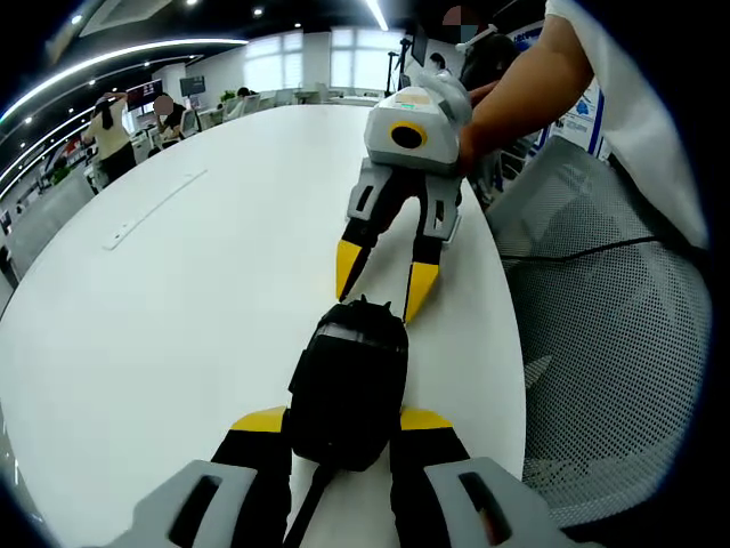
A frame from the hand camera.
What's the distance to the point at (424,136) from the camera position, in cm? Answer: 14.4 cm.
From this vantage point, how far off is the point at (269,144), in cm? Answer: 55.8 cm.
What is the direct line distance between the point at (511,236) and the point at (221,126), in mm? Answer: 1325 mm.
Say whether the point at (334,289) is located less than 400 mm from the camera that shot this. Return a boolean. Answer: True
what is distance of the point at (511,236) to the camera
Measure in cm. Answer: 30.4 cm.
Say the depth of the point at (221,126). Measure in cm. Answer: 89.4 cm.
